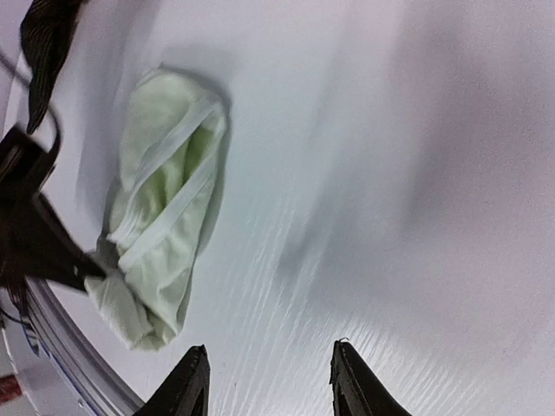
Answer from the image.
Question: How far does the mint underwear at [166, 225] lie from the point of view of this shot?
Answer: around 0.146 meters

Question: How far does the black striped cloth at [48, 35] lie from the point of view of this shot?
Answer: around 0.223 meters

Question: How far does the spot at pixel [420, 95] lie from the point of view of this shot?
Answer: around 0.105 meters

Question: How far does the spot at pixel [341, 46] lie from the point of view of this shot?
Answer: around 0.119 meters

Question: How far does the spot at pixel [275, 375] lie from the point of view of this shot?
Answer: around 0.145 meters

